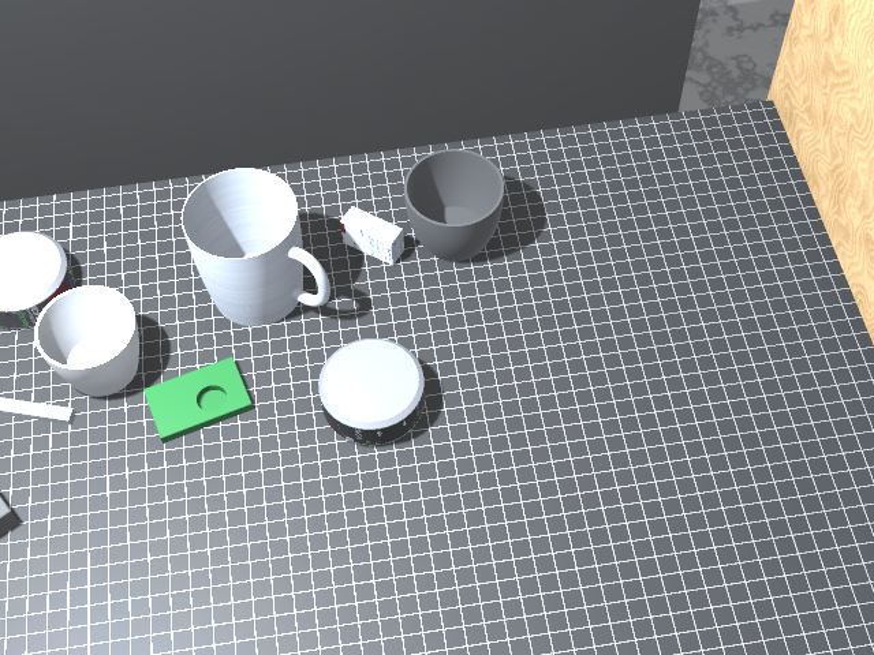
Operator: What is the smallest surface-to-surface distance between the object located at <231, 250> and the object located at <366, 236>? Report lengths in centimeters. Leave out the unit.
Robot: 4.4
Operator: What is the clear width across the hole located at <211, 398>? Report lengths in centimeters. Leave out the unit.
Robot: 2.5
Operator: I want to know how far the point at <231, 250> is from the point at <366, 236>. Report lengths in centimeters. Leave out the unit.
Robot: 12.1
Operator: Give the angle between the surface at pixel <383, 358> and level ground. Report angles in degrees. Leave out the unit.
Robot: 0
